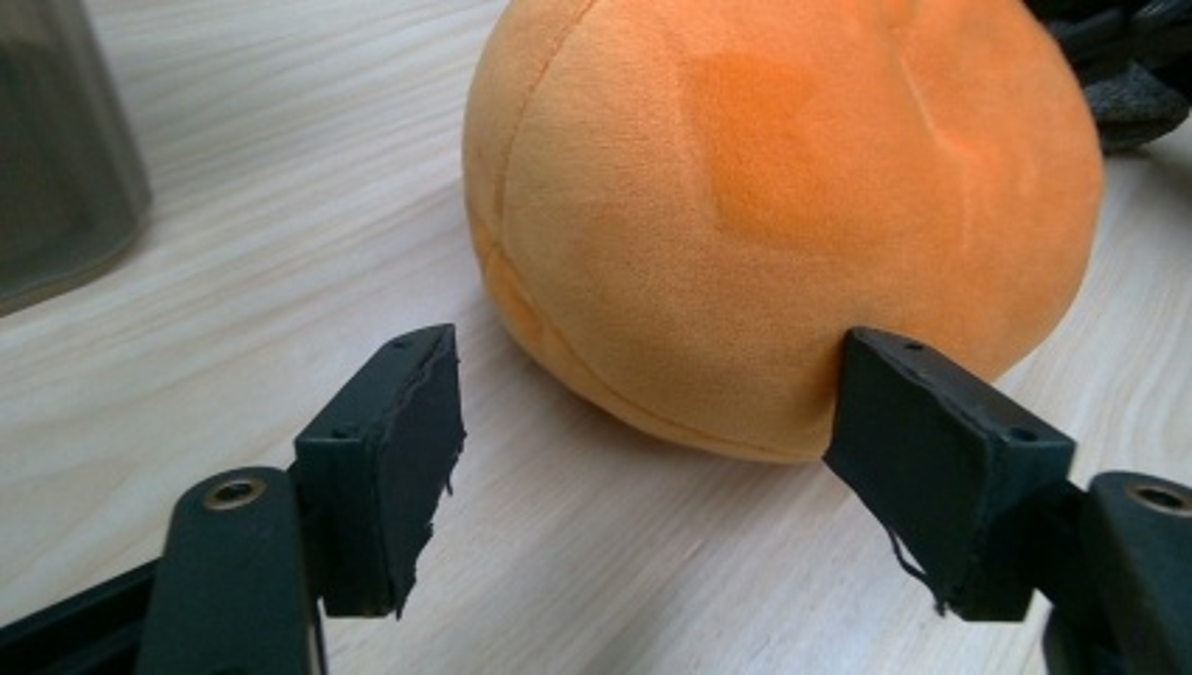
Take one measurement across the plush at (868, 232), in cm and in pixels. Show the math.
True span ≈ 12.9 cm
Endpoints: (473, 232), (1092, 232)
Span in pixels = 1092 − 473 = 619 px
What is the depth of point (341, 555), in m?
0.069
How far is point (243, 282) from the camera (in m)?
0.158
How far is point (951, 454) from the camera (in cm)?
7.1
